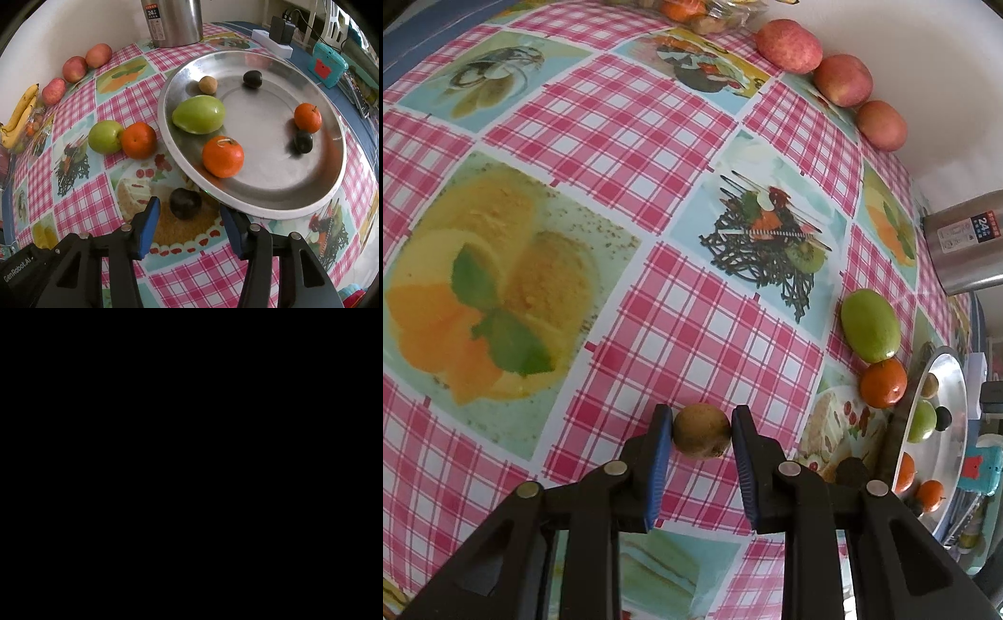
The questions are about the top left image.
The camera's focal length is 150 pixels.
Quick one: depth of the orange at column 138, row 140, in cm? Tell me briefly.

Looks like 12.8 centimeters.

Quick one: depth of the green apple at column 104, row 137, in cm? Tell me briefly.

Looks like 13.0 centimeters.

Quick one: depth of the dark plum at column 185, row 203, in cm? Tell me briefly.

Looks like 11.6 centimeters.

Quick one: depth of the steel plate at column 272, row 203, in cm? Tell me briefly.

Looks like 10.3 centimeters.

